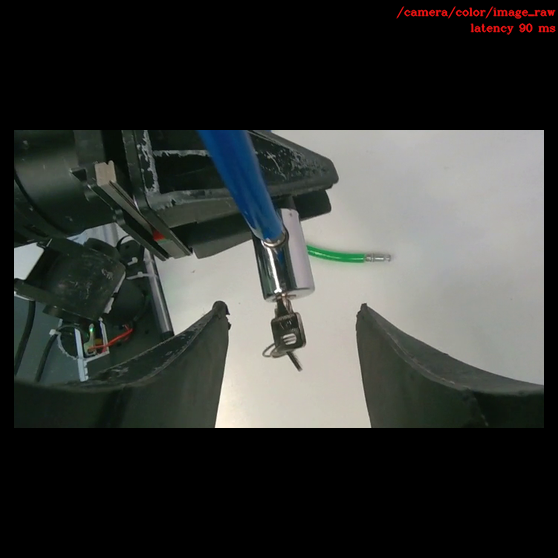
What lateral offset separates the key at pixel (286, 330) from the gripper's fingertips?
left by 0.3 centimetres
